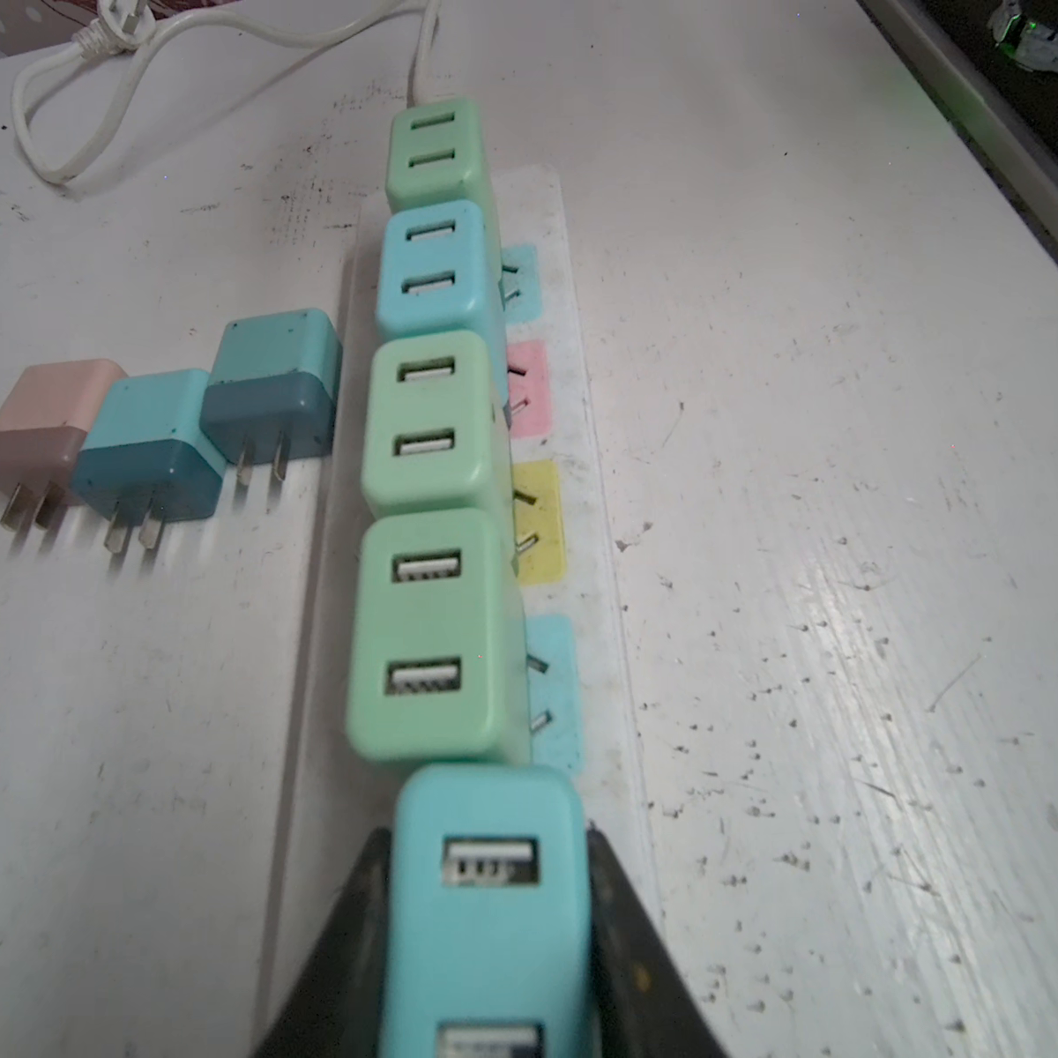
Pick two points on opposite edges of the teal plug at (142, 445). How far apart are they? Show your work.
Actual size ≈ 5.2 cm
Edges: (129, 379), (160, 532)
Size in the image = √((160 − 129)² + (532 − 379)²) = 156 px
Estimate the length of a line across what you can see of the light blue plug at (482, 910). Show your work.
Actual size ≈ 2.5 cm
Edges: (391, 910), (589, 912)
Size in the image = √((589 − 391)² + (912 − 910)²) = 198 px
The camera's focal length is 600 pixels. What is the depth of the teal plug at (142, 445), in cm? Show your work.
Depth = focal length × actual size / size in the image = 600 × 5.2 / 156 = 20.0 cm
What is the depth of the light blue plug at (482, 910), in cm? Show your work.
Depth = focal length × actual size / size in the image = 600 × 2.5 / 198 = 7.6 cm
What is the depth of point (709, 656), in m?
0.162
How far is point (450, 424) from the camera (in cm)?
11.7
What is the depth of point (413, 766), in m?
0.093
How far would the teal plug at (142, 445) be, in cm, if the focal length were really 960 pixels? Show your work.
Depth = focal length × actual size / size in the image = 960 × 5.2 / 156 = 32.0 cm
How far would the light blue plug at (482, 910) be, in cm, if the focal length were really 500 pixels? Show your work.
Depth = focal length × actual size / size in the image = 500 × 2.5 / 198 = 6.3 cm
